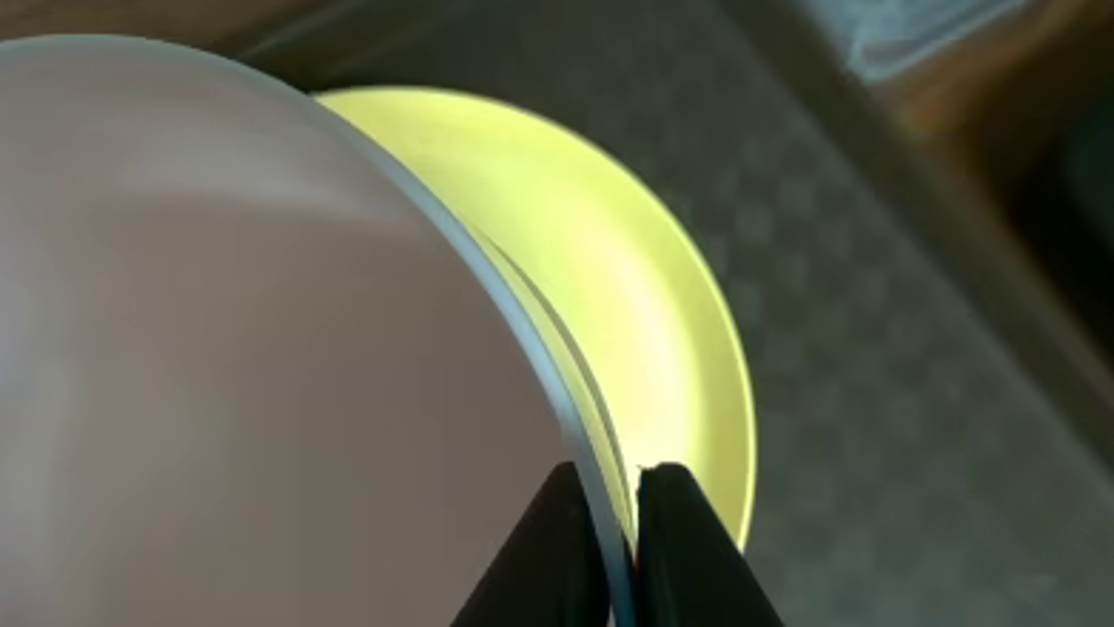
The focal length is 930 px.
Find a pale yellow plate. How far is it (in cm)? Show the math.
Position in the image: (591, 249)
Opposite edges: (448, 91), (752, 515)
Span in the image = sqrt((752 - 448)**2 + (515 - 91)**2) = 522 px
True span ~ 14.0 cm
Depth = focal length * true span / span in the image = 930 * 14.0 / 522 = 24.9 cm
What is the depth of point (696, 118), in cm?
29.3
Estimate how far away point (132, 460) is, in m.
0.129
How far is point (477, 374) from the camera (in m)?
0.121
